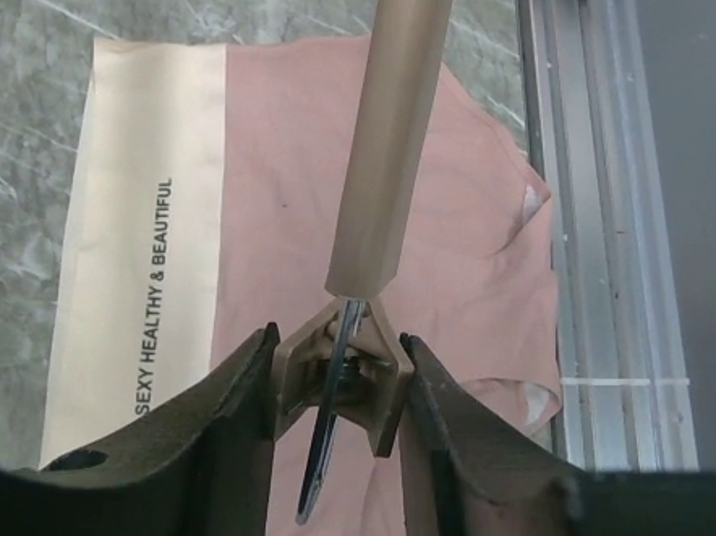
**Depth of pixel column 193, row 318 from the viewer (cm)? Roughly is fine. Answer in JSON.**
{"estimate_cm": 34}

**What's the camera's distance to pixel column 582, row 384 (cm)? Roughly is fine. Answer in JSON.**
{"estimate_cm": 38}

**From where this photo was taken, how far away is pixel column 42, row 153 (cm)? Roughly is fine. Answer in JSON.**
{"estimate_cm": 35}

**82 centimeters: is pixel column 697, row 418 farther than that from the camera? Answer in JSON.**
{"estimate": false}

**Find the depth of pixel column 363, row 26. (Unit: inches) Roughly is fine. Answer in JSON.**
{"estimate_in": 16}

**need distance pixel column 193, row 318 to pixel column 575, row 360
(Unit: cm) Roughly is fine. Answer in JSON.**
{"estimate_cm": 23}

